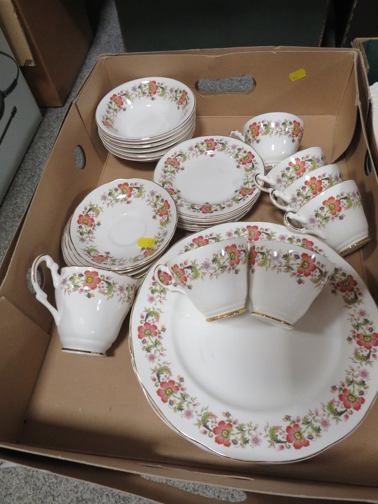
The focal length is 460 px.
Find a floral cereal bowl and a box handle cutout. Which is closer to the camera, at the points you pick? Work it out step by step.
Floral cereal bowl: at (145, 108), depth: about 67.7 cm
Box handle cutout: at (226, 86), depth: about 86.3 cm
Compare the depths: 67.7 < 86.3
Answer: floral cereal bowl
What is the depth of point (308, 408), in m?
0.412
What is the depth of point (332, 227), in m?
0.487
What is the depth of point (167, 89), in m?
0.659
